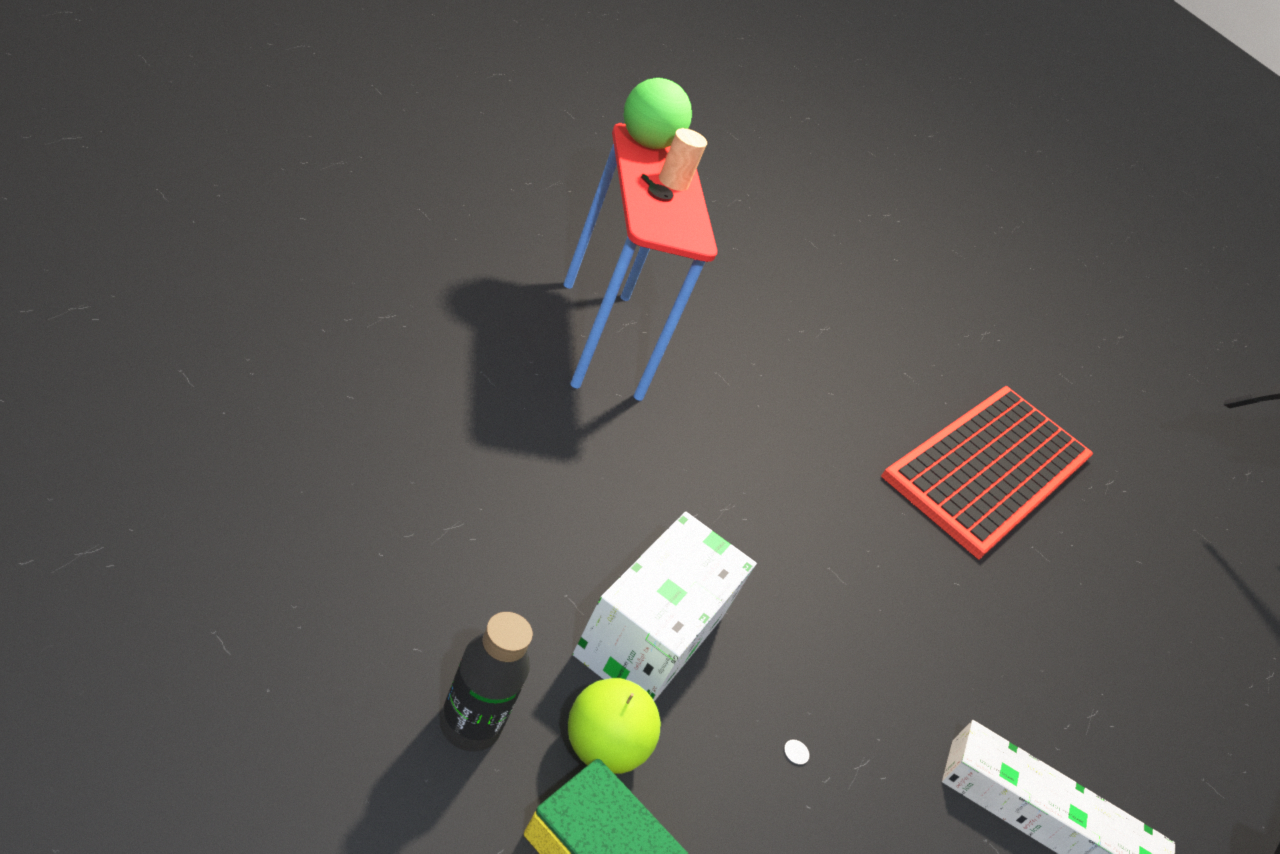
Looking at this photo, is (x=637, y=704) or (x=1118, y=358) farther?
(x=1118, y=358)

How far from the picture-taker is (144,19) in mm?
1311

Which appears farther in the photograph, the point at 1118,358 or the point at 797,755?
the point at 1118,358

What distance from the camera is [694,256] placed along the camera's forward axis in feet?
3.157

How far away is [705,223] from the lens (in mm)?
1003

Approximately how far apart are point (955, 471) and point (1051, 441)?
7.35 inches

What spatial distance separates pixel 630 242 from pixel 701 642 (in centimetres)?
35.6

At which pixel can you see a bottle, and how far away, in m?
(487, 683), 0.703 m

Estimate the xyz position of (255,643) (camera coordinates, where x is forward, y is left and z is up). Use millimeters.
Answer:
(758, 270, -152)

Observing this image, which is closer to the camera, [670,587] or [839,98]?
[670,587]

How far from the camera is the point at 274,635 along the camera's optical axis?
76.8 cm

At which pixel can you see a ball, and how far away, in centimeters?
(656,112), 102.7 centimeters

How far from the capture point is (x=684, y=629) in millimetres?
797

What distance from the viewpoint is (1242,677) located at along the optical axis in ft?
3.602

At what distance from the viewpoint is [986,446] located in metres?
1.222

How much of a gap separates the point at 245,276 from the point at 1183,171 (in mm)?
1968

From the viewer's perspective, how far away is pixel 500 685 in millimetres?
704

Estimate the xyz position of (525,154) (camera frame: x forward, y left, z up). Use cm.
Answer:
(138.2, 14.7, 34.9)

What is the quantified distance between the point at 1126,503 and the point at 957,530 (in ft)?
0.968
